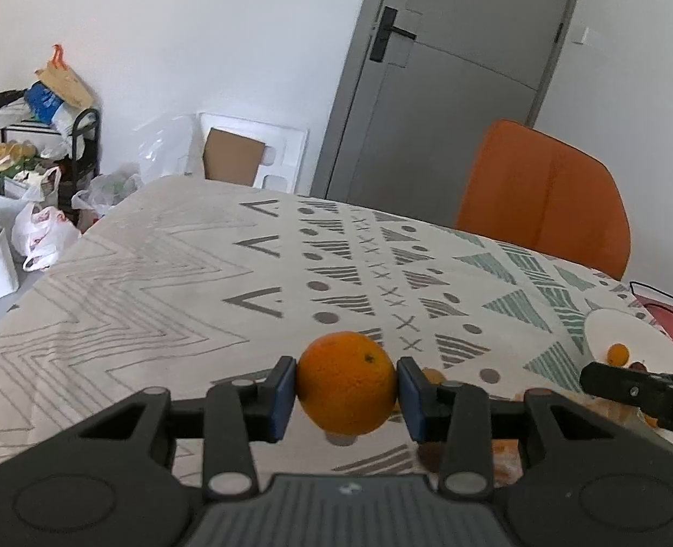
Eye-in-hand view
1. What depth does the camera see the point at (331,92) at? Reply in plain English.
The camera's distance to the point at (331,92) comes out to 1.49 m.
2. Need depth of the point at (167,37) from the camera. Reply in plain English.
From where the picture was taken, the point at (167,37) is about 1.30 m away.
3. Is the point at (657,278) more remote from the camera than the point at (385,63)? True or false?
false
4. Say how far the point at (478,199) is from the point at (167,37). Reply in plain English.
distance from the point at (478,199) to the point at (167,37) is roughly 1.38 m
5. How far does the point at (478,199) lie from the point of view of this shot? Reply in plain English.
The camera is separated from the point at (478,199) by 0.68 m.
6. Identify the one closer to the camera: the point at (646,239) or the point at (411,19). Reply in plain English.
Comparing the point at (646,239) and the point at (411,19), the smaller distance from the camera belongs to the point at (646,239).
7. Not the pixel distance, the real one: how far is the point at (331,92) from the point at (657,278)? Reply in plain English.
The segment joining the point at (331,92) and the point at (657,278) has a length of 1.34 m.
8. The point at (646,239) from the point at (411,19), distance? Reply in plain English.
As the crow flies, the point at (646,239) to the point at (411,19) is 1.17 m.
